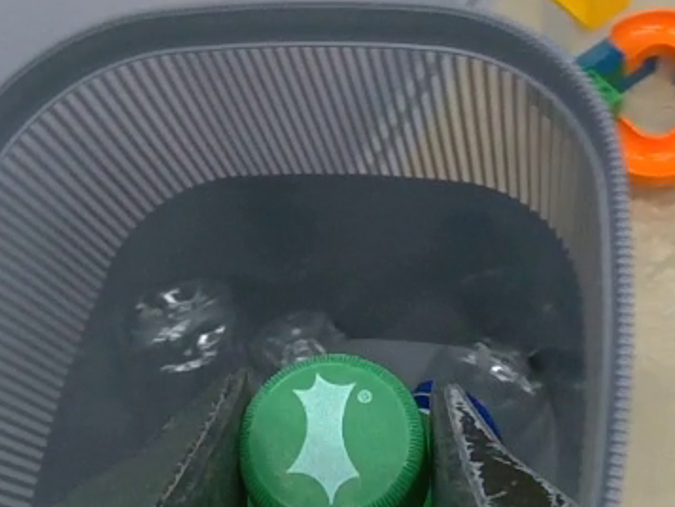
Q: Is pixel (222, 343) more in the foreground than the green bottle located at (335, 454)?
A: no
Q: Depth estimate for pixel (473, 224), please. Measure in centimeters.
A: 38.9 centimeters
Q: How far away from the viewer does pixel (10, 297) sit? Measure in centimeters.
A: 33.2 centimeters
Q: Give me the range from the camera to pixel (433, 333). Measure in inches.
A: 20.5 inches
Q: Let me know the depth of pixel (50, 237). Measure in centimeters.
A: 34.7 centimeters
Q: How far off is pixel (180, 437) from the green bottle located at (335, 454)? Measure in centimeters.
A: 2.3 centimeters
